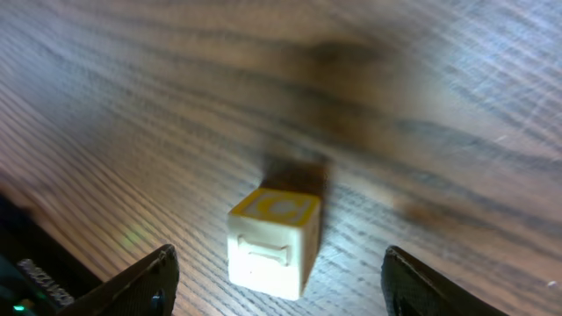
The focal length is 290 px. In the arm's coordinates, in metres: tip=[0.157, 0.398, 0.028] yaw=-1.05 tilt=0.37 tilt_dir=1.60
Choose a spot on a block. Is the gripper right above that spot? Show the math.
Block: pixel (274, 219)
Spot straight below the gripper: (285, 248)
Error right in the picture ≈ -0.006 m
Error up in the picture ≈ 0.008 m
Picture right, in the arm's axes = (cos(yaw), sin(yaw)) = (cos(-1.05), sin(-1.05)) = (0.498, -0.867)
Picture up, in the arm's axes = (-sin(yaw), cos(yaw)) = (0.867, 0.498)
Move = error right * picture right + error up * picture up = -0.006 * (0.498, -0.867) + 0.008 * (0.867, 0.498) = (0.004, 0.009) m
Goal = tip + move = (0.157, 0.398) + (0.004, 0.009) = (0.161, 0.407) m
Length of the move = sqrt(0.004^2 + 0.009^2) = 0.010 m
Lined up (within 0.02 m)? 0.010 < 0.02, so yes
